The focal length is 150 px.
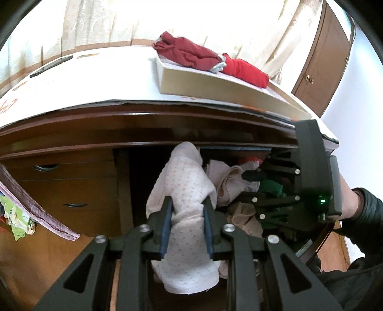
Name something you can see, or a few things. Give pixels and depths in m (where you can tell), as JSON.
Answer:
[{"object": "beige tray", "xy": [215, 83], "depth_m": 0.142}, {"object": "dark sleeve", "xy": [368, 210]}, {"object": "door", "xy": [323, 55]}]

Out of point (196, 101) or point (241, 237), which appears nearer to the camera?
point (241, 237)

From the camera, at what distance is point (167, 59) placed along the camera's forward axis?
24.9cm

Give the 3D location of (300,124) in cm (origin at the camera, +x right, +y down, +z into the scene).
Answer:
(11.3, -3.9, 11.1)

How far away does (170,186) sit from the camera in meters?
0.12

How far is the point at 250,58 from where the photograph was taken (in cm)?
57.8

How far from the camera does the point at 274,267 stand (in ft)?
0.15

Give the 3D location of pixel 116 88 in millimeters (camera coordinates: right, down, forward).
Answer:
(-77, -82, 131)

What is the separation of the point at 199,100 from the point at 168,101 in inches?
1.36

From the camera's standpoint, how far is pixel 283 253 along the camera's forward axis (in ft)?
0.17

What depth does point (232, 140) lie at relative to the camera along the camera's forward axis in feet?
0.62

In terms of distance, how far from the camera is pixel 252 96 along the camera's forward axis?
159 mm

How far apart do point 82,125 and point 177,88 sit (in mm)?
102

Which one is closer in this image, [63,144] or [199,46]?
[63,144]

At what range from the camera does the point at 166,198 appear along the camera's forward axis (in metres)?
0.12

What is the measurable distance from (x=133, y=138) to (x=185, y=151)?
5.7cm

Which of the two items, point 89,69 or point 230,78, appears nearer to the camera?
point 89,69

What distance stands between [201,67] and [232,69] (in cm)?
9.4
